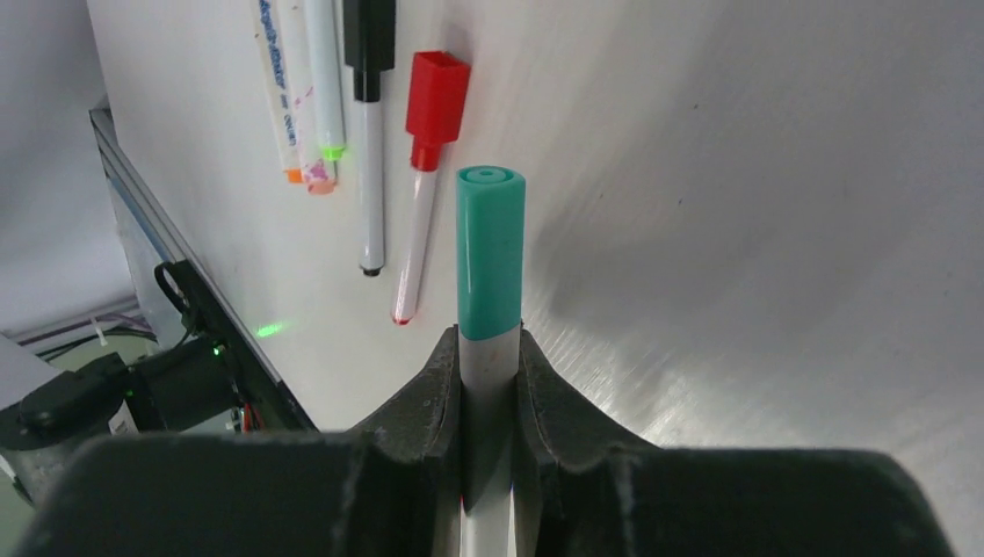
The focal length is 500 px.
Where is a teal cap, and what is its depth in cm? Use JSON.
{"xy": [490, 185], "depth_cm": 8.3}
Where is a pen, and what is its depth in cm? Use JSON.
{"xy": [439, 74], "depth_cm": 13.8}
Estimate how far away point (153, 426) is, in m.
0.346
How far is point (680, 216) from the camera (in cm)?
11.4
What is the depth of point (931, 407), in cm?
9.2
